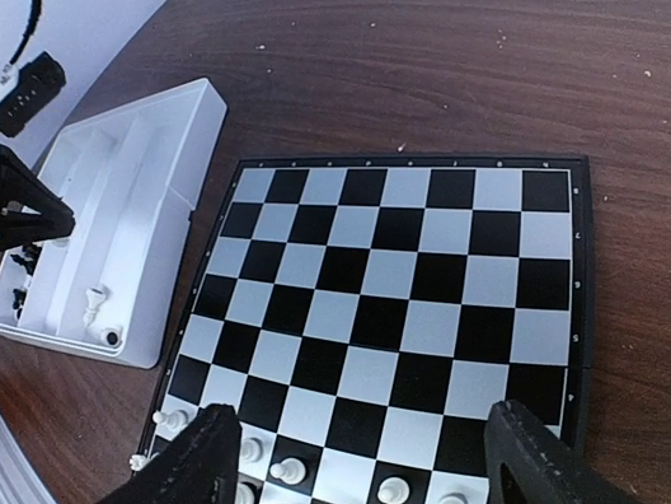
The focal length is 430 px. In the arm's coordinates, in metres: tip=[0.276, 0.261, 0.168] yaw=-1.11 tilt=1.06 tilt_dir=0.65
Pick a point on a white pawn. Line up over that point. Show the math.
White pawn: pixel (395, 486)
Going straight down, the gripper lands at: (448, 444)
Offset right in the picture ≈ -0.028 m
Offset up in the picture ≈ -0.022 m
Picture right, in the arm's axes = (cos(yaw), sin(yaw)) = (cos(-1.11), sin(-1.11)) = (0.445, -0.896)
Picture up, in the arm's axes = (-sin(yaw), cos(yaw)) = (0.896, 0.445)
Move = offset right × picture right + offset up × picture up = -0.028 × (0.445, -0.896) + (-0.022) × (0.896, 0.445) = (-0.032, 0.015) m
Target = tip + move = (0.276, 0.261) + (-0.032, 0.015) = (0.244, 0.276) m
Length of the move = √((-0.032)² + 0.015²) = 0.035 m
Lined up already (within 0.02 m)? 0.035 ≥ 0.02, so no
